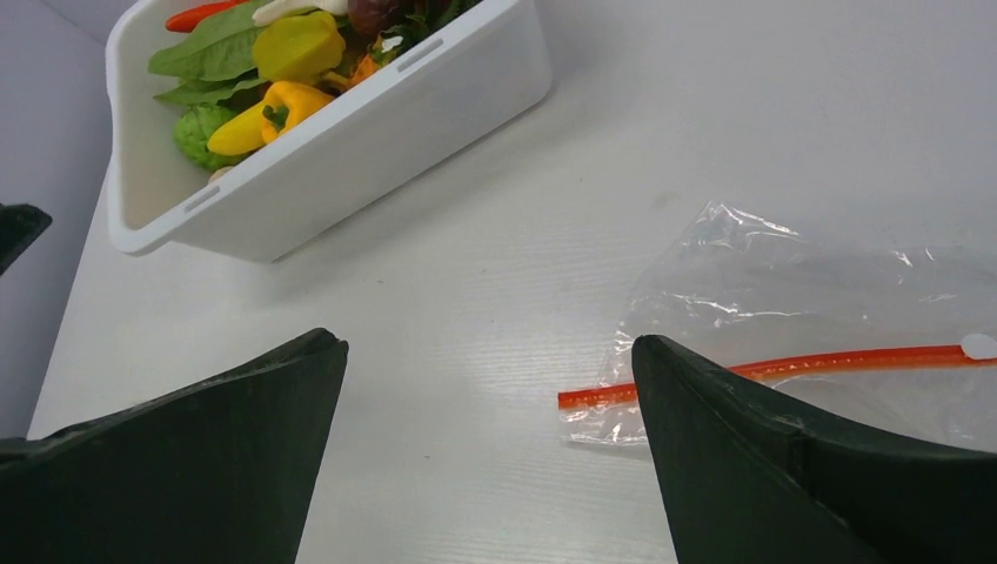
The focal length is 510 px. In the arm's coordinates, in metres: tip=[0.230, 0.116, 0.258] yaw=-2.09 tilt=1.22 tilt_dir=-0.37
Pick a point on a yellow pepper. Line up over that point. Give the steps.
Yellow pepper: at (299, 46)
Where the gripper would land: (621, 406)
Gap right in the image ≈ -0.234 m
Gap up in the image ≈ 0.303 m
Image right, in the arm's axes = (cos(yaw), sin(yaw)) = (cos(-2.09), sin(-2.09)) = (-0.496, -0.868)
Image up, in the arm's axes = (-sin(yaw), cos(yaw)) = (0.868, -0.496)
Move = gap right · image right + gap up · image up = -0.234 · (-0.496, -0.868) + 0.303 · (0.868, -0.496) = (0.379, 0.053) m
Goal = tip + move = (0.230, 0.116) + (0.379, 0.053) = (0.609, 0.169) m
Distance to move = √(0.379² + 0.053²) = 0.383 m
Lined up before the move (within 0.02 m)? 0.383 ≥ 0.02, so no
